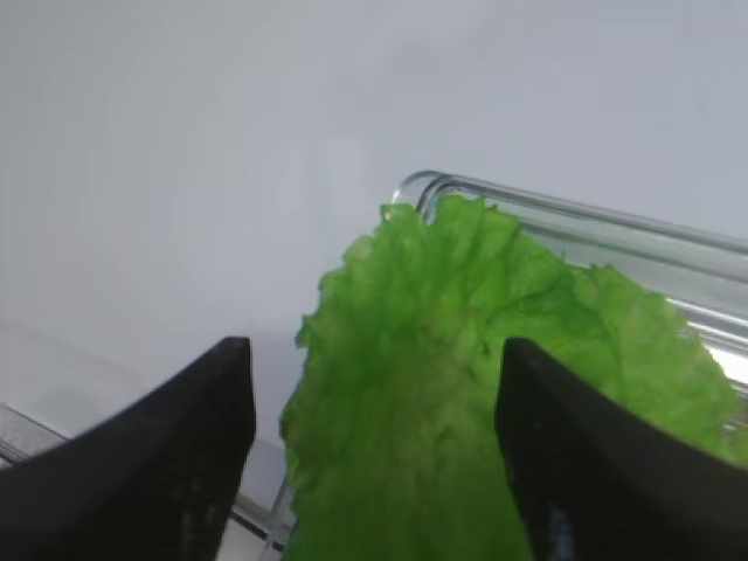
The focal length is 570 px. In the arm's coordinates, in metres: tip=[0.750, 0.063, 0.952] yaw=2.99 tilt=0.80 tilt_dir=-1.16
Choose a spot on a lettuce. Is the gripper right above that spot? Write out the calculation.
Lettuce: pixel (395, 466)
Spot straight below the gripper: (446, 389)
Gap right in the image ≈ -0.011 m
Gap up in the image ≈ -0.020 m
Image right, in the arm's axes = (cos(yaw), sin(yaw)) = (cos(2.99), sin(2.99)) = (-0.989, 0.151)
Image up, in the arm's axes = (-sin(yaw), cos(yaw)) = (-0.151, -0.989)
Move = gap right * image right + gap up * image up = -0.011 * (-0.989, 0.151) + (-0.020) * (-0.151, -0.989) = (0.014, 0.018) m
New position = tip + move = (0.750, 0.063) + (0.014, 0.018) = (0.764, 0.081) m
Length of the move = sqrt(0.014^2 + 0.018^2) = 0.023 m
Lined up (within 0.02 m)? 0.023 >= 0.02, so no
